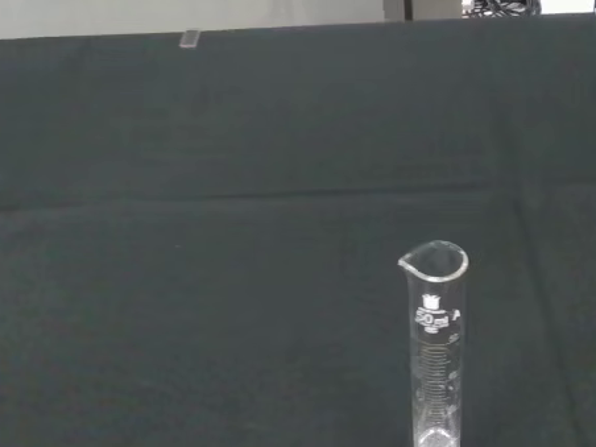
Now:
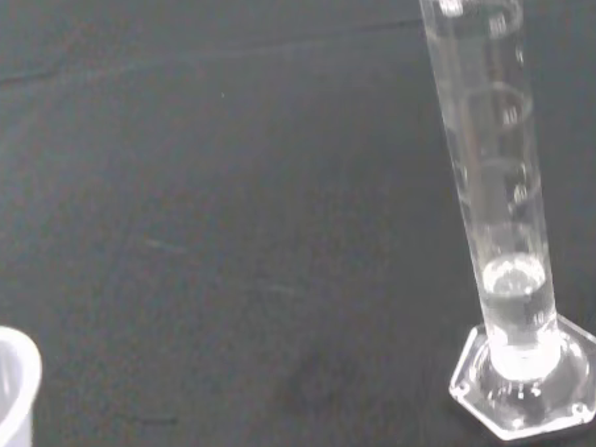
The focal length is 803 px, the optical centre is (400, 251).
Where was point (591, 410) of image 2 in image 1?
out of view
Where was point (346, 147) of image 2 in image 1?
[287, 304]
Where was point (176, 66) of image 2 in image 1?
[129, 211]
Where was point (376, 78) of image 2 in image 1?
[304, 242]
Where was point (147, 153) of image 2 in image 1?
[120, 297]
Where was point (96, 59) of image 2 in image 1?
[52, 196]
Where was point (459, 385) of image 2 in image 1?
out of view
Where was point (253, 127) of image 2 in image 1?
[209, 279]
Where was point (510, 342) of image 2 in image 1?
out of view
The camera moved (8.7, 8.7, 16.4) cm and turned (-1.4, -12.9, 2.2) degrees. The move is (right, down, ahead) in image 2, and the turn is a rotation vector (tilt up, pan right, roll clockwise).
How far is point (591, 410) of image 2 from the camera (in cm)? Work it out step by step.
Same point in image 1: out of view, so can't triangulate
Depth ≈ 29.7 cm
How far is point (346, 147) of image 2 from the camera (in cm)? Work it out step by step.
Same point in image 1: (287, 304)
Lens distortion: small
Without the rotation = (287, 304) rotated by (1.4, 12.9, -2.2) degrees = (470, 285)
Shift in y = 285 - 147 = 138 px
Pixels from centre = 285 - 251 = 34 px
Depth = (focal length × move down - pixels from centre × move ahead) / shift = (803 × 8.7 - 34 × 16.4) / 138 = (6986.1 - 557.6) / 138 = 6428.5 / 138 = 46.6 cm
